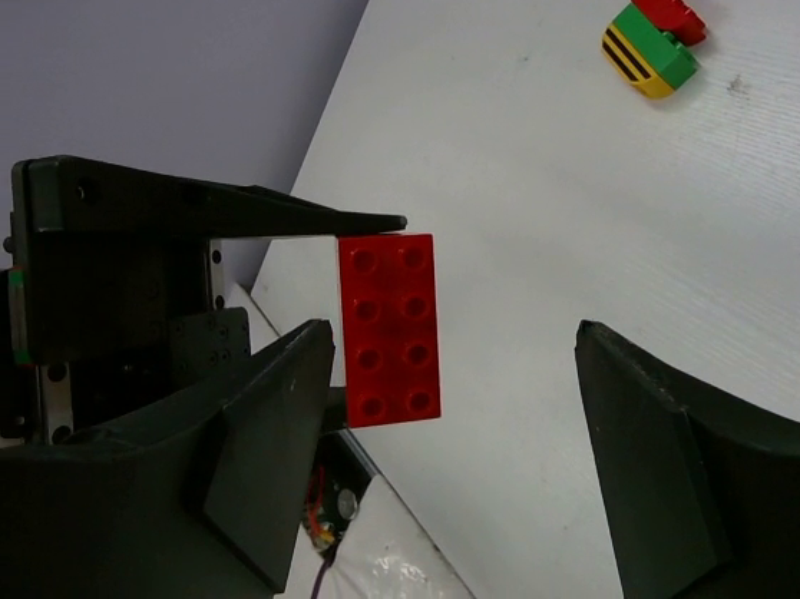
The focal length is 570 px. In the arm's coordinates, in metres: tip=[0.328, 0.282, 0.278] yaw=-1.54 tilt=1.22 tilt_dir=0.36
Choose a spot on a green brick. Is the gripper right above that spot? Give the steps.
Green brick: pixel (665, 55)
Going straight down, the gripper lands at: (751, 362)
Gap right in the picture ≈ -0.021 m
Gap up in the picture ≈ 0.208 m
Picture right, in the arm's axes = (cos(yaw), sin(yaw)) = (cos(-1.54), sin(-1.54)) = (0.031, -1.000)
Picture up, in the arm's axes = (-sin(yaw), cos(yaw)) = (1.000, 0.031)
Move = gap right × picture right + gap up × picture up = -0.021 × (0.031, -1.000) + 0.208 × (1.000, 0.031) = (0.207, 0.027) m
Target = tip + move = (0.328, 0.282) + (0.207, 0.027) = (0.535, 0.309) m
Length of the move = √(0.207² + 0.027²) = 0.209 m
Lined up (within 0.02 m)? 0.209 ≥ 0.02, so no
